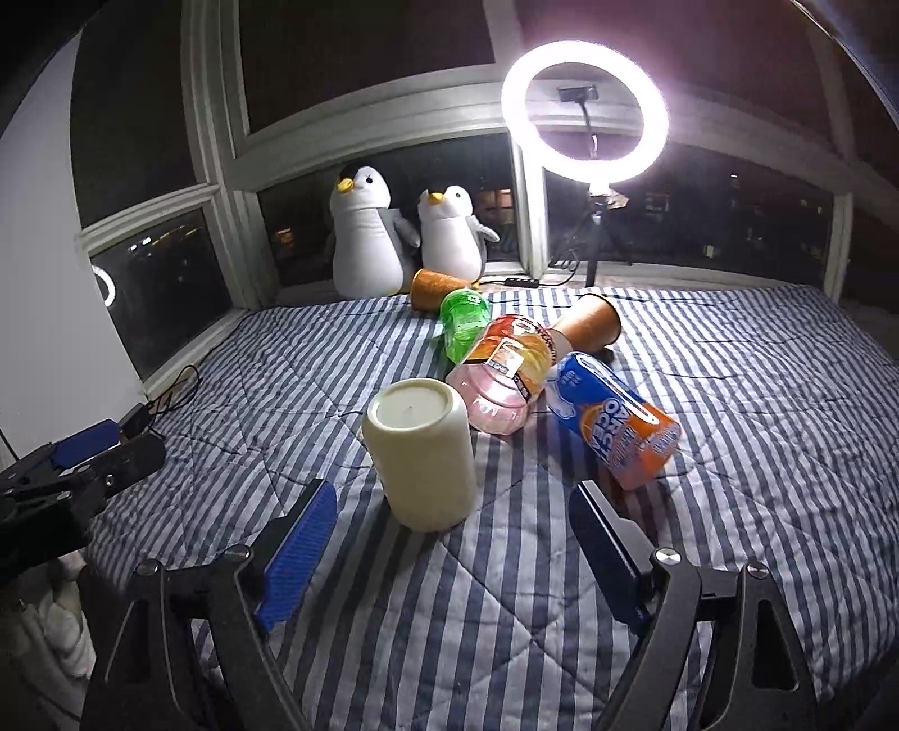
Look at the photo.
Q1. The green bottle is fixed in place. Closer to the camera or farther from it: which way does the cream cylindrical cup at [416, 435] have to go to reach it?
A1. farther

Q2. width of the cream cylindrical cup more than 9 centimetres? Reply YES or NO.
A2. NO

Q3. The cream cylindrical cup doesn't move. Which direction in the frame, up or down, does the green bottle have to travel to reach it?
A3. down

